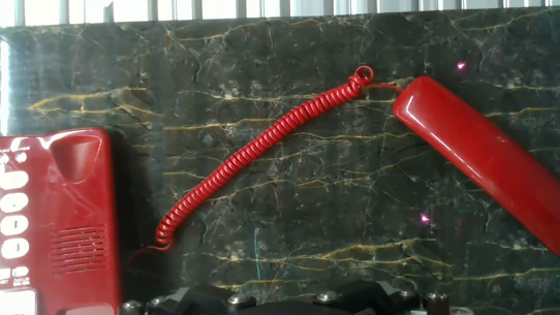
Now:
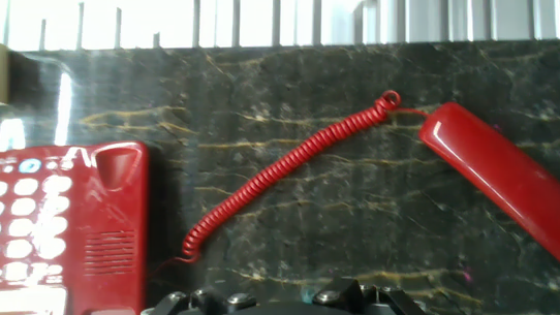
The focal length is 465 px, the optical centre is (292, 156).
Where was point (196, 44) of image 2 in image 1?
[154, 17]
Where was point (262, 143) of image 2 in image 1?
[233, 123]
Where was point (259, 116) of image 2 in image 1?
[228, 95]
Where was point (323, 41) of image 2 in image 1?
[292, 12]
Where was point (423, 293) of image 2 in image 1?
[397, 262]
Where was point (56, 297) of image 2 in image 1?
[25, 300]
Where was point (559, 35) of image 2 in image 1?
[526, 3]
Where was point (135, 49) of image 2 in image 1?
[84, 23]
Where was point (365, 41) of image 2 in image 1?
[335, 12]
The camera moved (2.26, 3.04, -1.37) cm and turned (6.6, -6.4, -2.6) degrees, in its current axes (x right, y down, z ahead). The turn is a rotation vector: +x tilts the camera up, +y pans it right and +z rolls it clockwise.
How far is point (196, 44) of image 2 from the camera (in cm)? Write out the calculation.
Same point in image 1: (154, 17)
Lens distortion: small
Without the rotation = (154, 17) rotated by (-6.6, 6.4, 2.6) degrees = (217, 72)
Parallax in y = 72 − 44 = 28 px
Pixels from centre = 72 − 156 = -84 px
Depth = (focal length × move down − pixels from centre × move ahead) / parallax = (465 × 3.04 − (-84) × (-1.37)) / 28 = (1413.6 − 115.08) / 28 = 1298.52 / 28 = 46.4 cm
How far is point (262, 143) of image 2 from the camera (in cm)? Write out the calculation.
Same point in image 1: (233, 123)
Lens distortion: small
Without the rotation = (233, 123) rotated by (-6.6, 6.4, 2.6) degrees = (286, 175)
Parallax in y = 175 − 143 = 32 px
Pixels from centre = 175 − 156 = 19 px
Depth = (focal length × move down − pixels from centre × move ahead) / parallax = (465 × 3.04 − 19 × (-1.37)) / 32 = (1413.6 − (-26.03)) / 32 = 1439.63 / 32 = 45.0 cm
